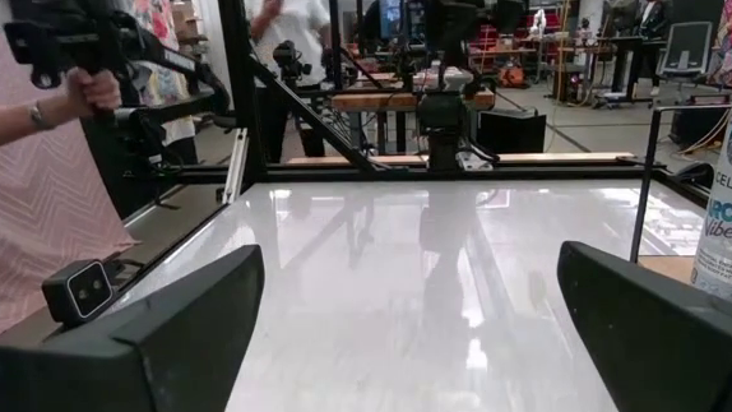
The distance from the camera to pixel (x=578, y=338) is 37.0 centimeters.
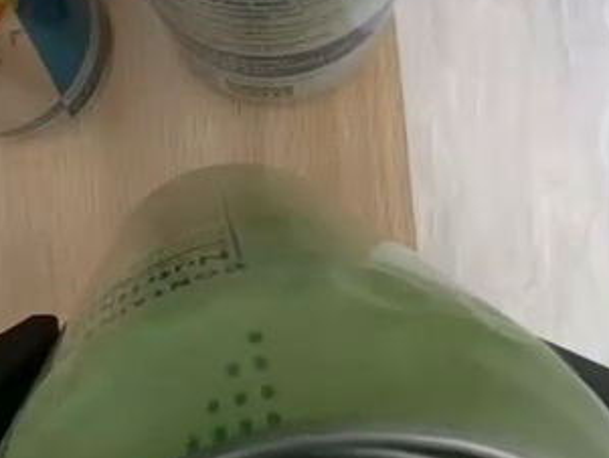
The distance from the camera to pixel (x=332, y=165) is 16.8 centimeters.
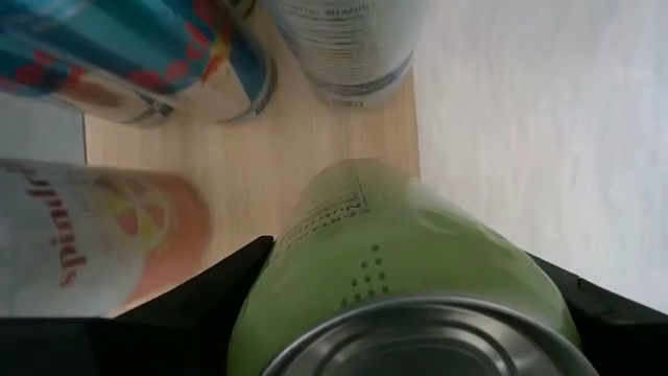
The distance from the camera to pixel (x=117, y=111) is 16.1 centimeters.
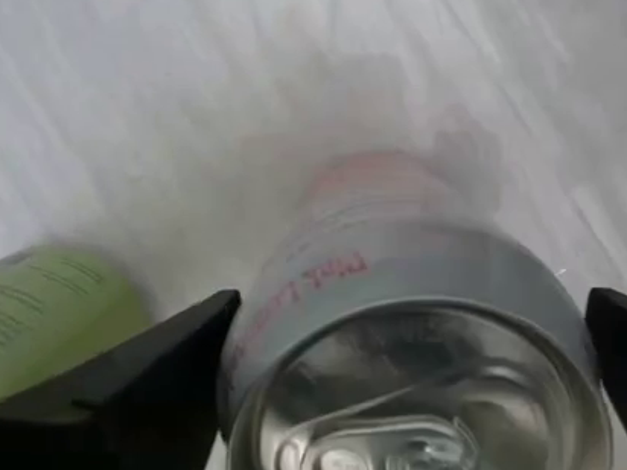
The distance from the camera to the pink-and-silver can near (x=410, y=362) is 7.3 centimeters.
